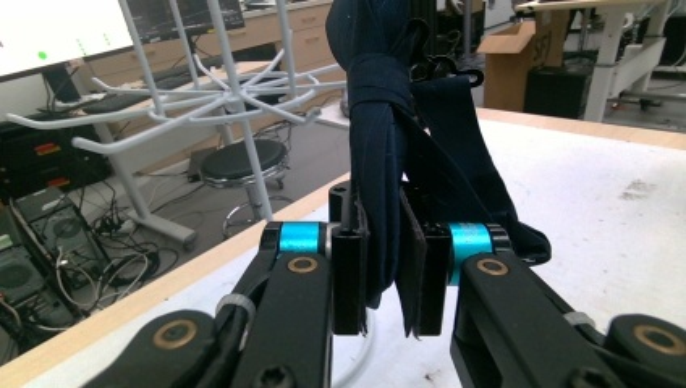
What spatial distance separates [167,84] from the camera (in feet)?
4.608

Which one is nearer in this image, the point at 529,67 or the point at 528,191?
the point at 528,191

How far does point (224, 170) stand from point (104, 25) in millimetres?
814

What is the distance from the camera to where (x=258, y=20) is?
2.514 metres

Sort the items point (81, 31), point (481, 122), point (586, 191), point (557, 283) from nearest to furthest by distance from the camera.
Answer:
point (557, 283) < point (586, 191) < point (481, 122) < point (81, 31)

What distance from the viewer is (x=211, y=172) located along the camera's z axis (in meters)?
1.189

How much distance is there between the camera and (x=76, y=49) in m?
1.311

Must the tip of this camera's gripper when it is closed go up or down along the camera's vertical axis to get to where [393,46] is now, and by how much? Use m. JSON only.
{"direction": "up", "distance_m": 0.045}

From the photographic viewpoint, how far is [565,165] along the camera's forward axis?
478mm

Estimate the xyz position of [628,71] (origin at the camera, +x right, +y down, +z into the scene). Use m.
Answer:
(1.529, -0.656, 1.867)

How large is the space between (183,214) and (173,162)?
69.7cm

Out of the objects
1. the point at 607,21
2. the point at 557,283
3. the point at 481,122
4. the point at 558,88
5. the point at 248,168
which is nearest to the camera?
the point at 557,283

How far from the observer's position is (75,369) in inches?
11.83

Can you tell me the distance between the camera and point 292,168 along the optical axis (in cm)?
223.4

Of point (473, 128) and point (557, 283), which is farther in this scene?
point (557, 283)

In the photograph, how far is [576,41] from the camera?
3427 millimetres

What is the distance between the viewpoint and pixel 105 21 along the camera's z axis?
1.371 meters

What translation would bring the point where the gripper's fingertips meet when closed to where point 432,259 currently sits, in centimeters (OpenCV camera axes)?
(1.0, 0.7, -3.9)

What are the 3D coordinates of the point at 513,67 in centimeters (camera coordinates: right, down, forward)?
(99.9, -74.6, 204.8)

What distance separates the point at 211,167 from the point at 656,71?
302.9 centimetres

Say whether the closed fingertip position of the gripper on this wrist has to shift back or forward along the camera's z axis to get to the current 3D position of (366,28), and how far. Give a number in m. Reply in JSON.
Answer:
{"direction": "back", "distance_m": 0.027}

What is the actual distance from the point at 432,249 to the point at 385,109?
34 mm

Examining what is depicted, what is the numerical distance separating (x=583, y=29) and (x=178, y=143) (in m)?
3.783

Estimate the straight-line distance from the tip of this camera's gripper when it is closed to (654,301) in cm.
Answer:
30.2

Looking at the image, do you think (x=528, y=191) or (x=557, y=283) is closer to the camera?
(x=557, y=283)

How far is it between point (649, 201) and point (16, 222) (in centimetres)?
170.4

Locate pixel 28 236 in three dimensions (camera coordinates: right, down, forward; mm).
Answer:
(-1079, 146, 1193)
